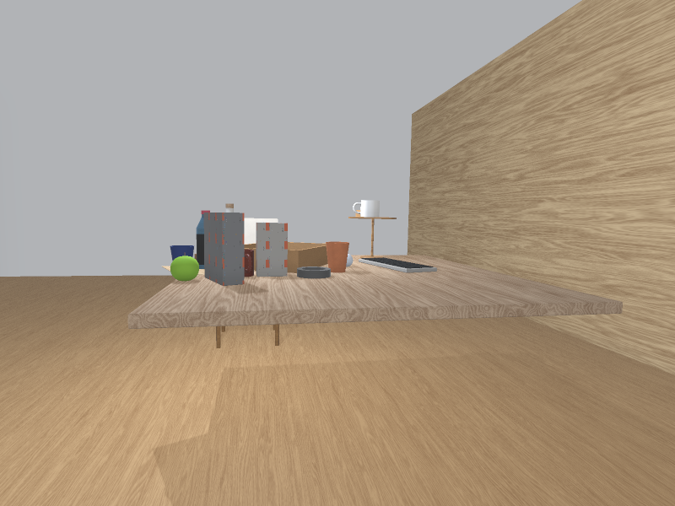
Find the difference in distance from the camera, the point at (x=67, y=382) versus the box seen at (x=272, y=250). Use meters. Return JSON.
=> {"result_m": 0.81}
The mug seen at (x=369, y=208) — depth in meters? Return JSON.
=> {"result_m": 1.81}
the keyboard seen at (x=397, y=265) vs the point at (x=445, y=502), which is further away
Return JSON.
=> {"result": "keyboard seen at (x=397, y=265)"}
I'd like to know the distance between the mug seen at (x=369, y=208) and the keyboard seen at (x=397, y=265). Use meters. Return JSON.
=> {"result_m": 0.43}
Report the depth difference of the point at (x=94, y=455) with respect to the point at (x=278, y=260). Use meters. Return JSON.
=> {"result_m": 0.19}
